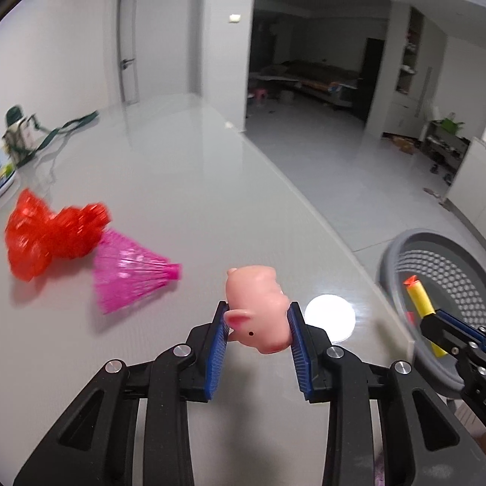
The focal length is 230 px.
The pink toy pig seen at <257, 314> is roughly 2.8 centimeters across.
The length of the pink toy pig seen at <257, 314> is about 4.2 centimeters.
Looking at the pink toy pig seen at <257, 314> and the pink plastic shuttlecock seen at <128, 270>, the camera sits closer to the pink toy pig.
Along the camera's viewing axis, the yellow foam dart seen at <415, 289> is 14.4 centimeters out.
